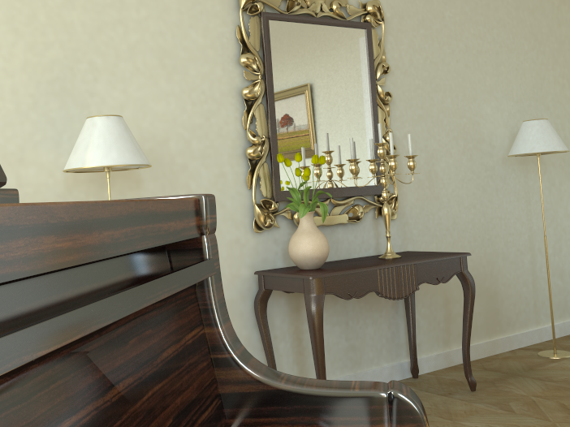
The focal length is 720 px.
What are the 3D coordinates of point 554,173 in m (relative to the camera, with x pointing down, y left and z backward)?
(-0.31, -2.01, -5.53)

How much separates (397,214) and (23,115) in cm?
237

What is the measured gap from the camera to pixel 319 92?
4132 mm

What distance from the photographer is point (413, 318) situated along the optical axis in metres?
4.46

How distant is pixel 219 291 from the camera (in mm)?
913

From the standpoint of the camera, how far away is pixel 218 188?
3766 mm

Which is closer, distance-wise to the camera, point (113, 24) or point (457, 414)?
point (113, 24)

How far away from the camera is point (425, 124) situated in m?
4.72

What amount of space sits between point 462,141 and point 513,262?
961 millimetres

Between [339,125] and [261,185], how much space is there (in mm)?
663

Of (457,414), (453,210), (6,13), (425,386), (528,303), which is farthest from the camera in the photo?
(528,303)

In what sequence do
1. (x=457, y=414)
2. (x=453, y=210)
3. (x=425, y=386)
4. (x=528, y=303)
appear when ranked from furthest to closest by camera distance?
(x=528, y=303)
(x=453, y=210)
(x=425, y=386)
(x=457, y=414)

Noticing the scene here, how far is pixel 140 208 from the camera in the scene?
2.21 feet

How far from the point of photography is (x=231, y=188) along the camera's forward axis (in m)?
3.81

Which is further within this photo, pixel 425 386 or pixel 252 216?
pixel 425 386

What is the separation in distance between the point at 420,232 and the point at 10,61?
2.71 m

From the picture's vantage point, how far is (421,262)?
3.88 metres

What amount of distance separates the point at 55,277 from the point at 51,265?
11 cm

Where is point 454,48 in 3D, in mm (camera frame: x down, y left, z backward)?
(-1120, -1143, -4914)

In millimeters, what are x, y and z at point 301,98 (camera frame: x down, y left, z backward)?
(-649, -94, -4052)

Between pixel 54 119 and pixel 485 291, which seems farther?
pixel 485 291

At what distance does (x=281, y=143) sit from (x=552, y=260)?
8.53 feet

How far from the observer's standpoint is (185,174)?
3.65 meters
